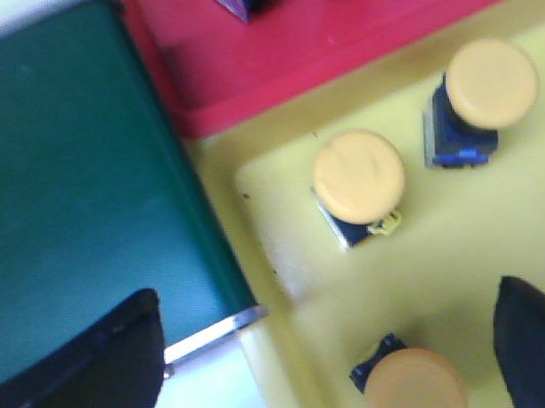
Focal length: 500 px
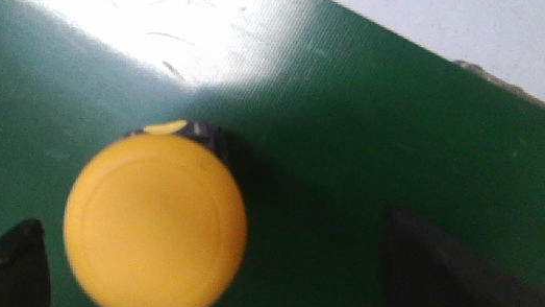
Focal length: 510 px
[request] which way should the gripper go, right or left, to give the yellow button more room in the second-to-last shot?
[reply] left
